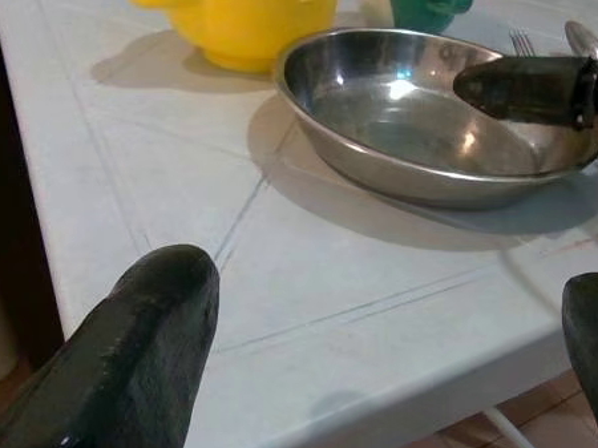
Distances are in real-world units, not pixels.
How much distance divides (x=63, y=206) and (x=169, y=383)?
0.163m

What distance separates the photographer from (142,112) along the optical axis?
0.923 ft

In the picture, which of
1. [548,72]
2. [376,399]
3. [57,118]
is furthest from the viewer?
[57,118]

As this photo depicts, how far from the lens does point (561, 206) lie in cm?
23.6

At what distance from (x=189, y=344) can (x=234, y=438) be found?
0.221 ft

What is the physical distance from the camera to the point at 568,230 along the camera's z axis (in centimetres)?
22.3

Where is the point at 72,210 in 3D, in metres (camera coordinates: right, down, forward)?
(-0.086, -0.005, 0.217)

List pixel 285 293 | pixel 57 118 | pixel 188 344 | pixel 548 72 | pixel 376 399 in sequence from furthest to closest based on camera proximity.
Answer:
pixel 57 118 → pixel 548 72 → pixel 285 293 → pixel 376 399 → pixel 188 344

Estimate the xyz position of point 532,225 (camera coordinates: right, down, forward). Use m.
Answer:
(0.101, 0.001, 0.225)

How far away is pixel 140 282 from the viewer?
82mm

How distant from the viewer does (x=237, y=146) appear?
0.261 m

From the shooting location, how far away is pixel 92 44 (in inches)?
13.62

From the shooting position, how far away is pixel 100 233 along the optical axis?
0.206m

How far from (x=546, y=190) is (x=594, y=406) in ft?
0.598

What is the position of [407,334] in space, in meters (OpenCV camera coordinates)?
(0.036, 0.036, 0.174)

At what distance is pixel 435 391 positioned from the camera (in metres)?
0.162

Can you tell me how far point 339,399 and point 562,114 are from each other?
6.46 inches

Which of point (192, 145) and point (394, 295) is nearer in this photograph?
point (394, 295)

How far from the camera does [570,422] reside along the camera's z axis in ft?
3.120

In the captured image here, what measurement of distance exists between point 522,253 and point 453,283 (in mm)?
39

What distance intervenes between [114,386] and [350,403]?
102 mm

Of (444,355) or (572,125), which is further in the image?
(572,125)

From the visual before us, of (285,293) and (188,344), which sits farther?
(285,293)
